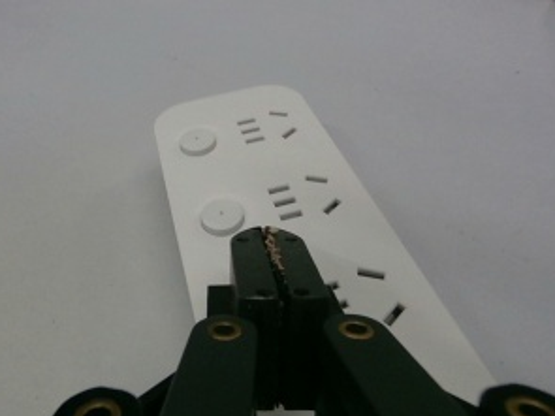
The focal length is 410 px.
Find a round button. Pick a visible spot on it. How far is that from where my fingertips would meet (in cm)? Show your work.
Where the fingertips would meet: pixel (257, 249), depth ≈ 11.2 cm
Round button: pixel (224, 211), depth ≈ 13.8 cm
Ahead = object depth − fingertip depth = 13.8 − 11.2 = 2.6 cm
Right of the fingertips ≈ -0.9 cm
Down from the fingertips ≈ -1.1 cm
Total distance = √(ahead² + right² + down²) = √(2.6² + (-0.9)² + (-1.1)²) = 3.0 cm
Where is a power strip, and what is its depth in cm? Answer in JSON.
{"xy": [256, 172], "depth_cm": 15.1}
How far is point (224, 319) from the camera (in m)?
0.071
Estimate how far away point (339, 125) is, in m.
0.213
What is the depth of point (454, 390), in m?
0.084
